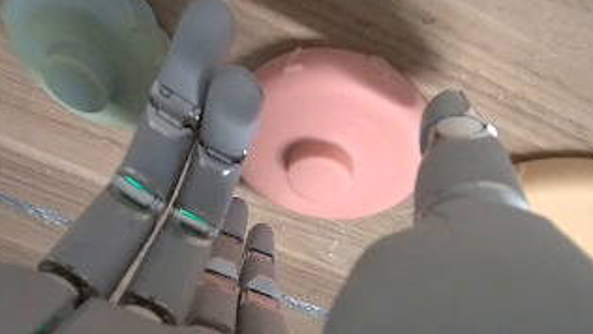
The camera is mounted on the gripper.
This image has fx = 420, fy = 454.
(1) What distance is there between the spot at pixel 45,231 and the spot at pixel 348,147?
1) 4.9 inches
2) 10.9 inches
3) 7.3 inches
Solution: 2)
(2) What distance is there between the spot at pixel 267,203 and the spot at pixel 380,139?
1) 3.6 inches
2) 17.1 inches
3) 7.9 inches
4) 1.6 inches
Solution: 1)
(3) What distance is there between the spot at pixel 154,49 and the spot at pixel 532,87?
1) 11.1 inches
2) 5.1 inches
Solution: 2)
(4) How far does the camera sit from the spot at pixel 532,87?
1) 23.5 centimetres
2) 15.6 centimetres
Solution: 2)
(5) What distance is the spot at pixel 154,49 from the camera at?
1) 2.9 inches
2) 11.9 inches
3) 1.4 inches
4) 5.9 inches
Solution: 4)
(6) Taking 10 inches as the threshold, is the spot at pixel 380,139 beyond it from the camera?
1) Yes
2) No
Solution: 2)
